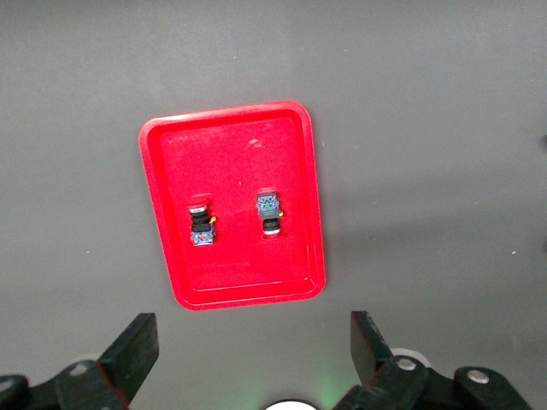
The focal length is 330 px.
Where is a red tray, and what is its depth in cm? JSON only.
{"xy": [223, 155], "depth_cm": 53.6}
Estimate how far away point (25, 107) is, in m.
0.516
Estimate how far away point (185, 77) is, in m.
0.505
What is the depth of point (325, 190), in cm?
55.3
